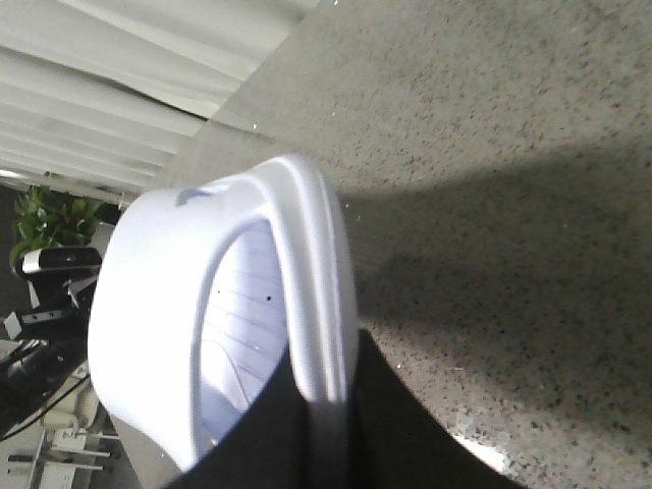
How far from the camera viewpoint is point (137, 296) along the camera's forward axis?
0.123 m

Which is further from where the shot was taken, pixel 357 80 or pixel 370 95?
pixel 357 80

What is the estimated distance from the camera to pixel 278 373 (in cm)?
9.5

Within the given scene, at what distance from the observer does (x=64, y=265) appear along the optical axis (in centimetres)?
51.4

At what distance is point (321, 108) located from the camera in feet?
1.618

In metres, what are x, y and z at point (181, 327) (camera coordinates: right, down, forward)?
(-0.032, 0.020, 0.107)

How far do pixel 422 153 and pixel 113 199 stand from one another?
97.8cm

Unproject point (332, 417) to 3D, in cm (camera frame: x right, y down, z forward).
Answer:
(0.0, 3.0, 8.2)

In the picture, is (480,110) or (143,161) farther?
(143,161)

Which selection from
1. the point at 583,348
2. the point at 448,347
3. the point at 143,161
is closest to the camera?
the point at 583,348

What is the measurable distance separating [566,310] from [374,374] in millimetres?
148

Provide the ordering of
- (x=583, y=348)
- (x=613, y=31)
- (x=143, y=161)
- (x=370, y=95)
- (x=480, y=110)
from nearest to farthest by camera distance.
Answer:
(x=583, y=348) → (x=613, y=31) → (x=480, y=110) → (x=370, y=95) → (x=143, y=161)

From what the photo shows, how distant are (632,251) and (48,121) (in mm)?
1223

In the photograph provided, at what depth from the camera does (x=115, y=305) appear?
130 millimetres

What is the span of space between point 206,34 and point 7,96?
1.755ft

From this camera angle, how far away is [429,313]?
28.1 centimetres

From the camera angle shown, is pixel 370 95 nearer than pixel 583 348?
No

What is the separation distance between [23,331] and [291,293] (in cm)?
42.4

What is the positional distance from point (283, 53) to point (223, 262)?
54.7 centimetres

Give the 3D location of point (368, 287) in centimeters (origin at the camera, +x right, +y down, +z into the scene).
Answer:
(2.6, 3.7, 34.1)

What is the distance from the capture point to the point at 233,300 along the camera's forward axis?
0.157 m

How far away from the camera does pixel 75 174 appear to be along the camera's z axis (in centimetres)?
150.8

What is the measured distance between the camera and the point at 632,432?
17.6 cm
